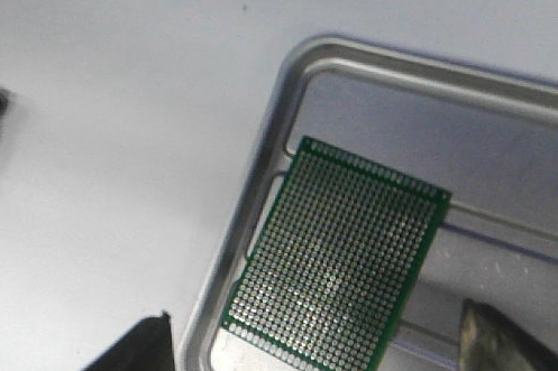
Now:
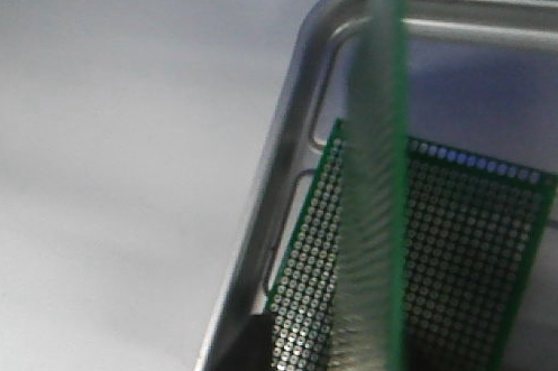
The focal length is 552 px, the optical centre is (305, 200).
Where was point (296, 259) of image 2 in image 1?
[269, 236]
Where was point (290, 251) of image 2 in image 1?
[264, 230]
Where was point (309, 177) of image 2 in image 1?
[281, 177]
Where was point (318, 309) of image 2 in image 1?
[281, 272]
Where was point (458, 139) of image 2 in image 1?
[387, 159]
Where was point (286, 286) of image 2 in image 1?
[260, 255]
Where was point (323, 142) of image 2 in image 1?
[293, 152]
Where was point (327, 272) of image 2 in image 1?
[289, 247]
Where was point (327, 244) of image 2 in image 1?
[290, 228]
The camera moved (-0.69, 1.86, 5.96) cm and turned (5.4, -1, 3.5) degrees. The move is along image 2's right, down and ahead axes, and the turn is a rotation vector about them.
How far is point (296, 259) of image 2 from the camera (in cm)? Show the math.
Same point in image 1: (269, 236)
Lens distortion: small
With the camera's turn undone = (269, 236) rotated by (-5.4, 1, -3.5) degrees = (282, 291)
Parallax in y = 291 − 259 = 32 px
Pixels from centre = 291 − 200 = 91 px
Depth = (focal length × move down − pixels from centre × move ahead) / parallax = (552 × 1.86 − 91 × 5.96) / 32 = (1026.72 − 542.36) / 32 = 484.36 / 32 = 15.1 cm
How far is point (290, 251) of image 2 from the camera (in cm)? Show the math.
Same point in image 1: (264, 230)
Lens distortion: small
With the camera's turn undone = (264, 230) rotated by (-5.4, 1, -3.5) degrees = (277, 285)
Parallax in y = 285 − 251 = 34 px
Pixels from centre = 285 − 200 = 85 px
Depth = (focal length × move down − pixels from centre × move ahead) / parallax = (552 × 1.86 − 85 × 5.96) / 34 = (1026.72 − 506.6) / 34 = 520.12 / 34 = 15.3 cm
